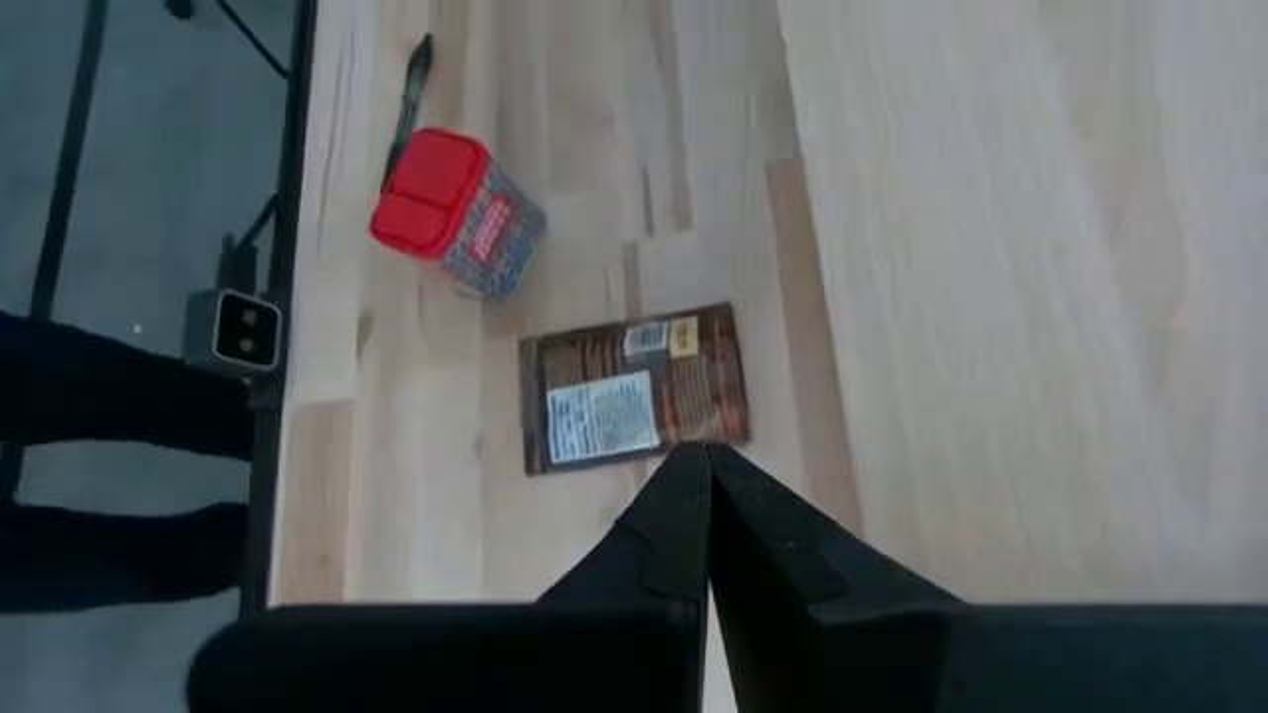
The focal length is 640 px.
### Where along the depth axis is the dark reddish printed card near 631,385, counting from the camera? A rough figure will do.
34 centimeters

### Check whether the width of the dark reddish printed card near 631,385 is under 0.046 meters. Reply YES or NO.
NO

